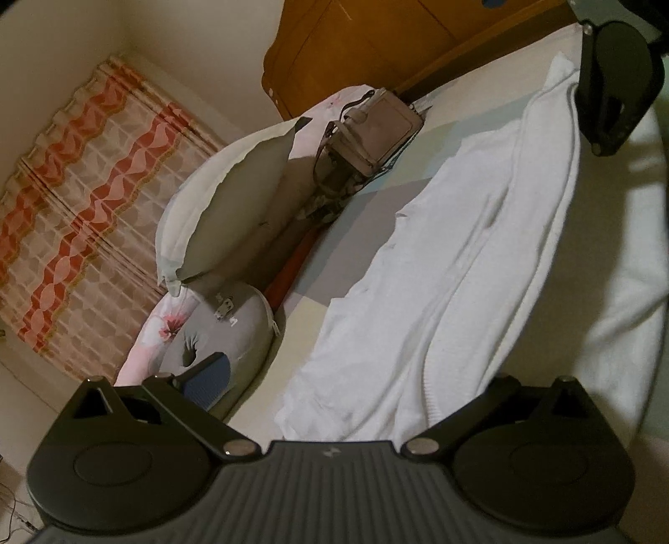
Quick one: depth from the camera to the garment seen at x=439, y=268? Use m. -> Approx. 0.265 metres
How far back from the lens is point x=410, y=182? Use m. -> Approx. 0.470 metres
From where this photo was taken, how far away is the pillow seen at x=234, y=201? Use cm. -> Approx. 55.6 centimetres
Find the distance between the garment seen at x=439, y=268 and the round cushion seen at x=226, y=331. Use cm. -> Approx. 36.1 centimetres
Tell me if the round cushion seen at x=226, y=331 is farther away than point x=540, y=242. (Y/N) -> Y
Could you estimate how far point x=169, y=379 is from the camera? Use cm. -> Approx. 9.1 centimetres
